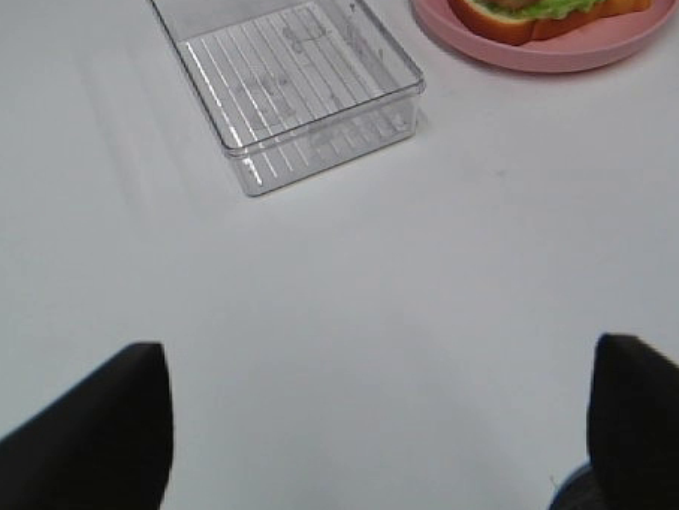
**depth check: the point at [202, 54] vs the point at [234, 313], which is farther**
The point at [202, 54]

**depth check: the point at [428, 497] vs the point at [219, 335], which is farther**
The point at [219, 335]

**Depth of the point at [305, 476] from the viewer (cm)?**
36.4 centimetres

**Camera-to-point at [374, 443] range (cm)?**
37.0 centimetres

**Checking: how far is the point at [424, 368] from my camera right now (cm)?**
39.1 centimetres

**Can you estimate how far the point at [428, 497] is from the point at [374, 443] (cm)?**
3.6 centimetres

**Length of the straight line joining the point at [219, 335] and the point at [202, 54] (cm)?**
24.5 centimetres

